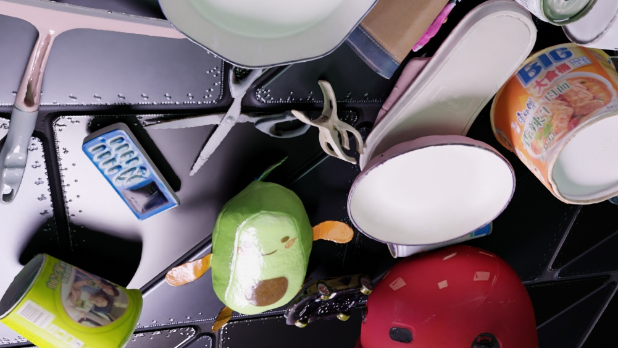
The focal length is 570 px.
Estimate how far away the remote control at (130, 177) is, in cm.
60.1
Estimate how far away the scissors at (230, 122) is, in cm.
59.6
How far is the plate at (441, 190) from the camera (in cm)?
65.7
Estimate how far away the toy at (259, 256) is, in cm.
67.7
